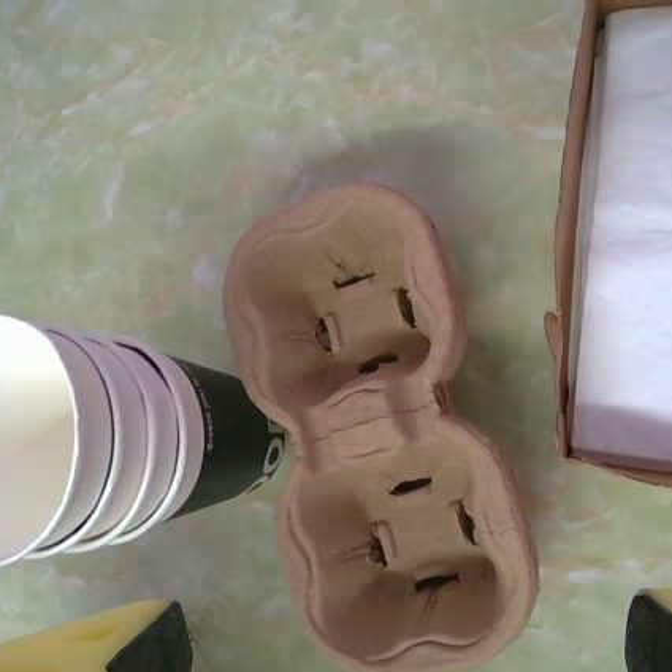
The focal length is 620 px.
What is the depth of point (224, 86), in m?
0.390
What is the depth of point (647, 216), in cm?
27.0
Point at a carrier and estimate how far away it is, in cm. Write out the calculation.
Location: (376, 430)
Edges: (301, 200), (444, 667)
Span in the image = √((444 − 301)² + (667 − 200)²) = 488 px
Real span ≈ 21.1 cm
Distance = focal length × real span / span in the image = 620 × 21.1 / 488 = 26.8 cm
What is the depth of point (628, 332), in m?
0.268
